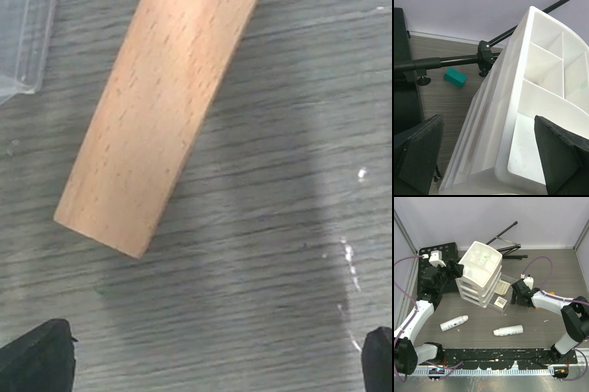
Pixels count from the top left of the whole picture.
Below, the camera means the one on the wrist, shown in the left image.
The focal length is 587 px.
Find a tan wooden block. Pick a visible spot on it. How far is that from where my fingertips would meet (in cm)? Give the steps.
Where the fingertips would meet: at (216, 340), depth: about 14.9 cm
Tan wooden block: at (162, 94), depth: about 13.8 cm
Forward = object depth - fingertip depth = 13.8 - 14.9 = -1.1 cm
Right of the fingertips: about -1.2 cm
Down from the fingertips: about -5.9 cm
Straight-line distance = sqrt(forward^2 + right^2 + down^2) = sqrt((-1.1)^2 + (-1.2)^2 + (-5.9)^2) = 6.1 cm
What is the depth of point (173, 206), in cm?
15.9
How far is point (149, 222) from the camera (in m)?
0.146
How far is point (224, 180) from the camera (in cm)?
15.7
